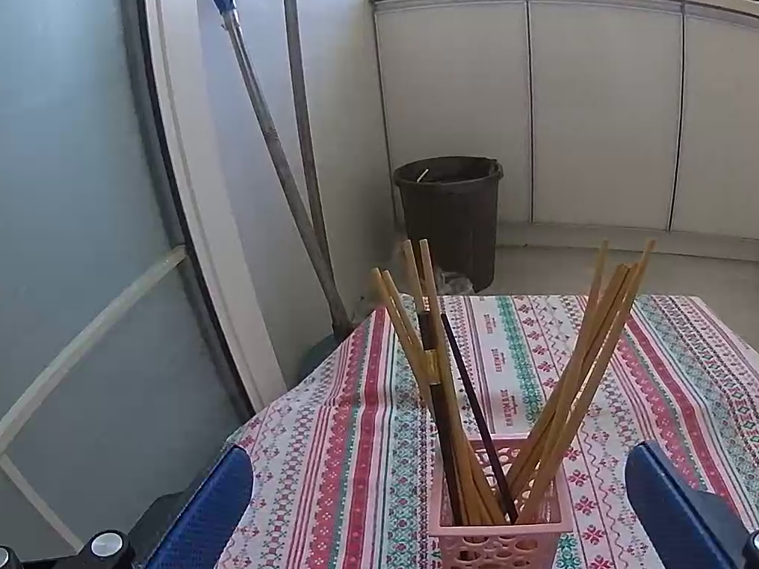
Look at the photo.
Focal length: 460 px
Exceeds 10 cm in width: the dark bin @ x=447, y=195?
Yes.
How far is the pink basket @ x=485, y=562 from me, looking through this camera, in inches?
9.6 in.
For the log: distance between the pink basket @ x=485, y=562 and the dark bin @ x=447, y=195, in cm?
83.2 cm.
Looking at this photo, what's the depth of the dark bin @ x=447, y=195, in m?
0.967 m.
